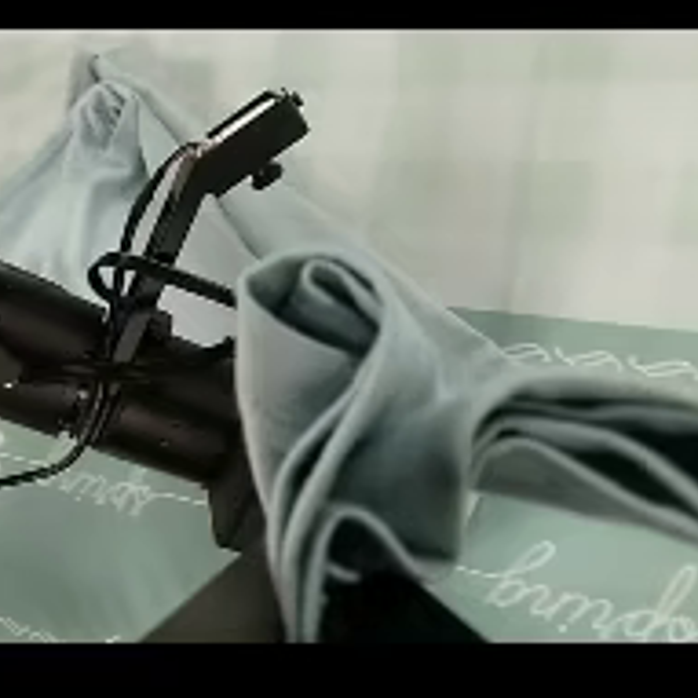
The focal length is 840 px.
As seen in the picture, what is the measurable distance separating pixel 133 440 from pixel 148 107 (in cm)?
25.9

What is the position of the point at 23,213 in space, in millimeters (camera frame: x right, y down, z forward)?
(-230, -96, 586)

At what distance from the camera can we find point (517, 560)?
428 mm

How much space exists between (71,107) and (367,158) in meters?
0.231

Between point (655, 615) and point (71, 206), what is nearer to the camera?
point (655, 615)

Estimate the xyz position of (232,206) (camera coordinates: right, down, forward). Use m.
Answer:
(-0.070, -0.086, 0.505)

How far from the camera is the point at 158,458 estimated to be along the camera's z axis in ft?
1.294

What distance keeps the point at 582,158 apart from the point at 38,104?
383 mm

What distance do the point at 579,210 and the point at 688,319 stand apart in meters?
0.076

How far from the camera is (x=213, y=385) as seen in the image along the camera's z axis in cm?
38.8

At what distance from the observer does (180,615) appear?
13.6 centimetres

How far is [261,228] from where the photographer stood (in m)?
0.496

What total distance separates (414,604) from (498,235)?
331mm

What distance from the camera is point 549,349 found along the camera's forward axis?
0.434 metres

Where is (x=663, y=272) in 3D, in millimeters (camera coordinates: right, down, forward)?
(151, -37, 416)

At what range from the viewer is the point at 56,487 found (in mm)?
551

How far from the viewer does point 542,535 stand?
1.394 feet

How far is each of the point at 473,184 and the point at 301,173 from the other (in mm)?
105

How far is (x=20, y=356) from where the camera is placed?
1.197 feet

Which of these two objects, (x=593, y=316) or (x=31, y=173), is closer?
(x=593, y=316)
